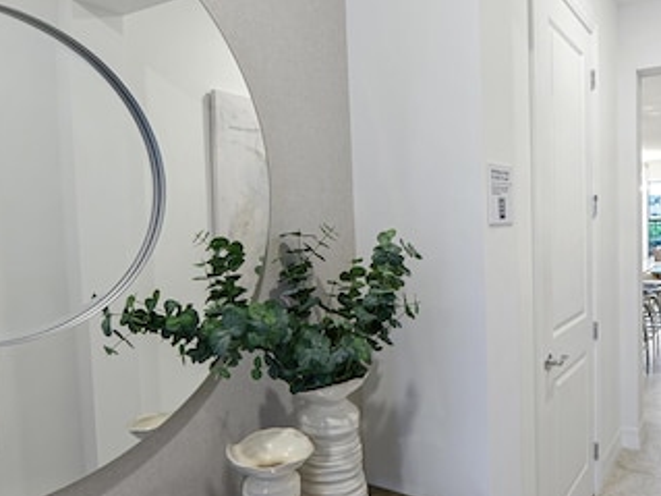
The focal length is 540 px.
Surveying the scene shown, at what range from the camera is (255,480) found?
1.05 m

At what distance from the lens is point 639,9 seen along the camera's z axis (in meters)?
2.87

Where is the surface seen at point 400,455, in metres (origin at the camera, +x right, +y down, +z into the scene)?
(0.20, 0.57, 1.49)

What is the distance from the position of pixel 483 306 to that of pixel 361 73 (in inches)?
28.3

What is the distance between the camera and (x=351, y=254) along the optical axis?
5.13 feet

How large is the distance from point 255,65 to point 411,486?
1.14m

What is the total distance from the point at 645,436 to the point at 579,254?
1.68 m

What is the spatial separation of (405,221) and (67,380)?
805mm

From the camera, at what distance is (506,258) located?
4.61ft

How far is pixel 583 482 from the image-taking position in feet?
7.81

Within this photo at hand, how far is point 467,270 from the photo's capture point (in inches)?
52.0

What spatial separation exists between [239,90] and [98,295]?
1.68ft

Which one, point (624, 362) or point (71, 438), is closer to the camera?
point (71, 438)

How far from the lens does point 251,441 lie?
1.12m

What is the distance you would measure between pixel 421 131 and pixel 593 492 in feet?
7.22

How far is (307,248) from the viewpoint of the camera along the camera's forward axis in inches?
53.7

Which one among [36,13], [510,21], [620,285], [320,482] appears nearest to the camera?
[36,13]

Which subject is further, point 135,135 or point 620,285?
point 620,285

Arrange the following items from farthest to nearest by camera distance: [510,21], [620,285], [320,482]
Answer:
[620,285], [510,21], [320,482]

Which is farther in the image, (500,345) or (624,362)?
(624,362)

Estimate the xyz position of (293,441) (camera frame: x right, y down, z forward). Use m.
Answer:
(-0.06, 0.38, 1.11)

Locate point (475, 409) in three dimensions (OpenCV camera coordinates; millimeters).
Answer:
(373, 410, 1327)

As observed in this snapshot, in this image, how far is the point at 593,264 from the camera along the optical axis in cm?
250
